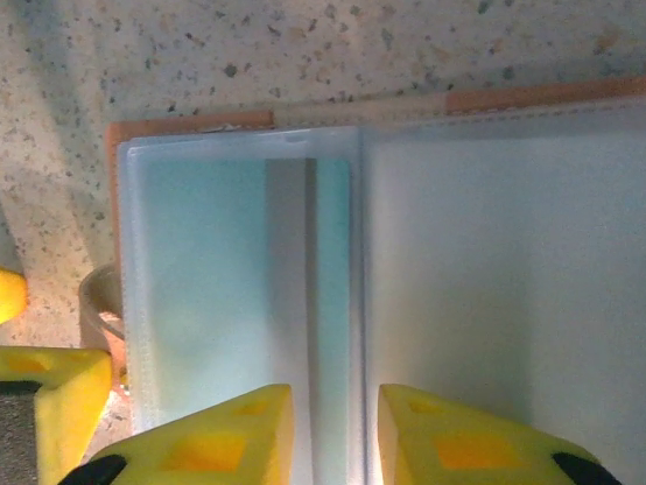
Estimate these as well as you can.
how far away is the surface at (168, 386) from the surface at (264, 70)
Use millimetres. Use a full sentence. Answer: The direct distance between the surface at (264, 70) and the surface at (168, 386) works out to 83 mm.
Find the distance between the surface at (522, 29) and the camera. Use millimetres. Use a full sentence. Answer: The range from the camera to the surface at (522, 29) is 80 mm.
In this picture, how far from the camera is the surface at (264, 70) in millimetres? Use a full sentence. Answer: In this image, the depth of the surface at (264, 70) is roughly 109 mm.
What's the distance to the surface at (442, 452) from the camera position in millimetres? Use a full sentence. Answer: In camera coordinates, the surface at (442, 452) has a depth of 71 mm.
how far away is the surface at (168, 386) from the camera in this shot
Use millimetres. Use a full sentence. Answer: Measured from the camera, the surface at (168, 386) is 119 mm away.
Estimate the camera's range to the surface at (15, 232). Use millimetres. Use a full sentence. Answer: The distance from the camera to the surface at (15, 232) is 179 mm.
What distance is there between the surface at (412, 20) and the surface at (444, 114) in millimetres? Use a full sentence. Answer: The straight-line distance between the surface at (412, 20) and the surface at (444, 114) is 20 mm.
